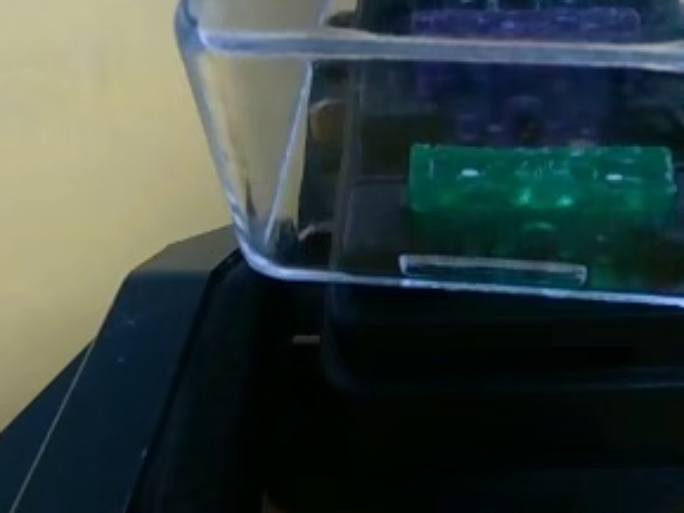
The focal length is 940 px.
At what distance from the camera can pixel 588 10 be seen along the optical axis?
0.239ft

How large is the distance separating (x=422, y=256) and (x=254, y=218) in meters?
0.013

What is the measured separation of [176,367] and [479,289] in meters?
0.023

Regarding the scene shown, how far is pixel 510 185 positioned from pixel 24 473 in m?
0.038

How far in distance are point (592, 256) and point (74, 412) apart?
0.124 feet

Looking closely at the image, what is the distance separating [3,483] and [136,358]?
1.1 cm

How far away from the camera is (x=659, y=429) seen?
0.075m

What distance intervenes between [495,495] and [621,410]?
0.013m

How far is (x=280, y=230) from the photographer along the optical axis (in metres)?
0.071

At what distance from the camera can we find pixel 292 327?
83 millimetres

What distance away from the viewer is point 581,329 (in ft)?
0.235

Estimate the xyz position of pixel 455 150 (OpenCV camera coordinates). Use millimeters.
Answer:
(8, -8, 67)

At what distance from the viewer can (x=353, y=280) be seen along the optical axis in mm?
73

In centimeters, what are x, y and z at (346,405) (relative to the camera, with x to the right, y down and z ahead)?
(0.1, 1.2, 7.7)

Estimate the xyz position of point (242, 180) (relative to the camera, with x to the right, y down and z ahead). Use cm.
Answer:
(-0.7, -0.6, 6.9)

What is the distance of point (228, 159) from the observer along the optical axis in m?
0.068

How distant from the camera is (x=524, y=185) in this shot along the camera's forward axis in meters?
0.067

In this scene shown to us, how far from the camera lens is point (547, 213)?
0.067 meters
